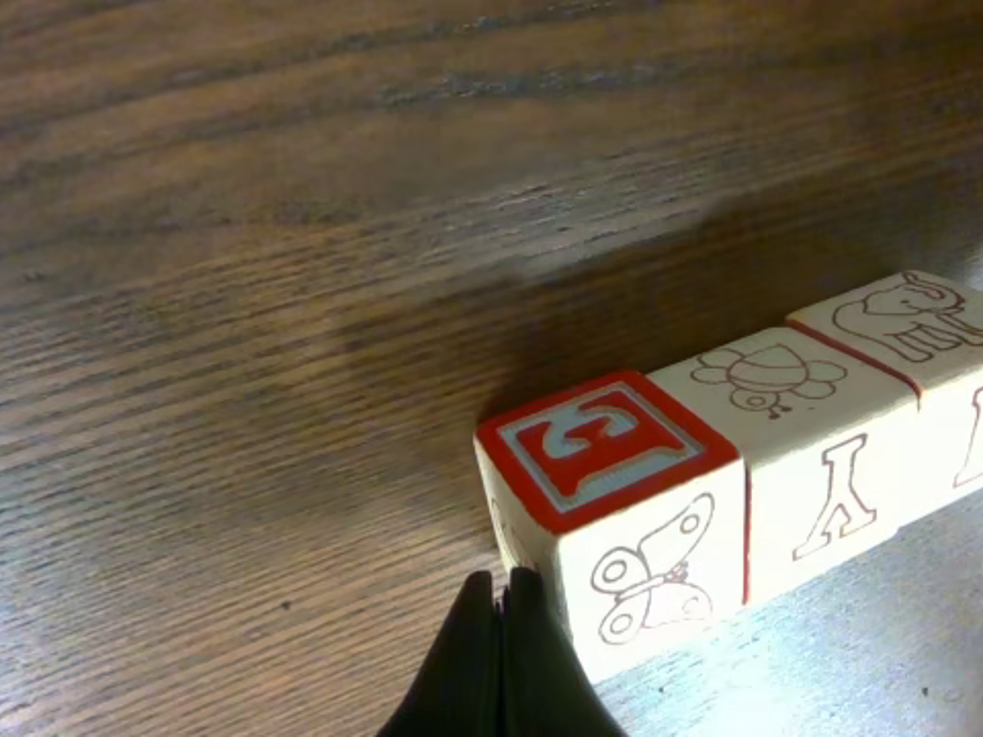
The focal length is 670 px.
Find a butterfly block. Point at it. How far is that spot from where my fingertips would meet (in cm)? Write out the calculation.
Where the fingertips would meet: at (501, 605), depth ≈ 9.5 cm
Butterfly block: at (613, 473), depth ≈ 9.0 cm
Forward = object depth − fingertip depth = 9.0 − 9.5 = -0.5 cm
Right of the fingertips ≈ 1.5 cm
Down from the fingertips ≈ -2.0 cm
Total distance = √(forward² + right² + down²) = √((-0.5)² + 1.5² + (-2.0)²) = 2.5 cm
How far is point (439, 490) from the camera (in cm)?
11.0
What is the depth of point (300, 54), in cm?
7.8
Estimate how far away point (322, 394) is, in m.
0.096
